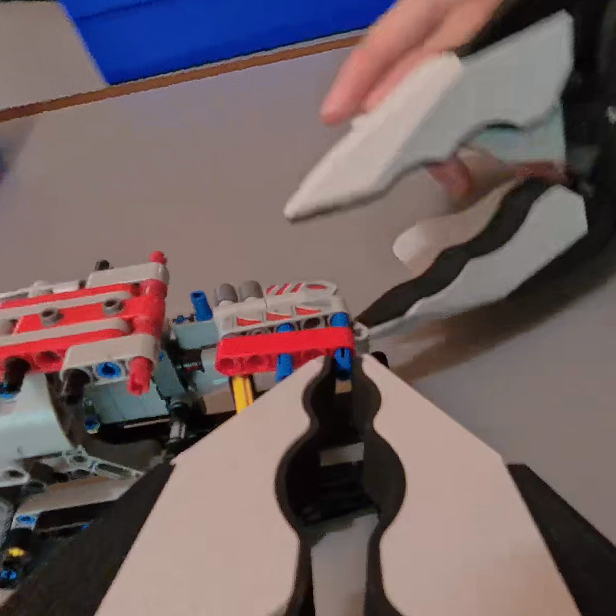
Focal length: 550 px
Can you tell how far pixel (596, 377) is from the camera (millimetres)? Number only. 208
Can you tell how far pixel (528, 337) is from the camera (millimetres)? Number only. 230
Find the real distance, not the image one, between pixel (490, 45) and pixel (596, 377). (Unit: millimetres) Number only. 123
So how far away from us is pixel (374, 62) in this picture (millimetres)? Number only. 220
